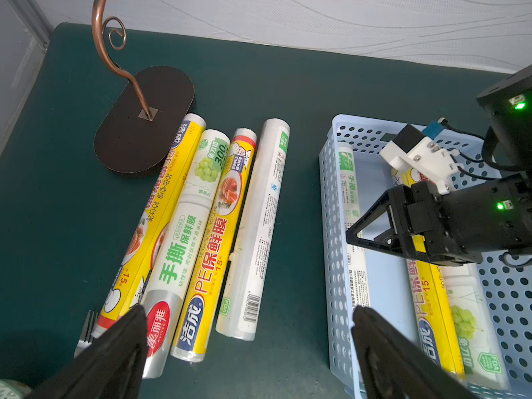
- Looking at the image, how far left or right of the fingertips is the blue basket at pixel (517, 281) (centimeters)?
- About 34.5 centimeters to the right, I think.
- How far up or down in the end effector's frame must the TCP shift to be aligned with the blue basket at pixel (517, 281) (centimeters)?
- It's 14.0 centimeters down.
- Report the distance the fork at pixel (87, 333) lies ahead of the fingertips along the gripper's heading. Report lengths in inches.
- 4.4 inches more.
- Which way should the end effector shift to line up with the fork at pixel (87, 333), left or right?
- Left, I think.
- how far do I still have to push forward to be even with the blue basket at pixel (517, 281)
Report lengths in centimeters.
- Around 14.9 centimeters to go.
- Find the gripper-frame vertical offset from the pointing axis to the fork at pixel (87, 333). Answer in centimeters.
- Shift 18.1 centimeters down.
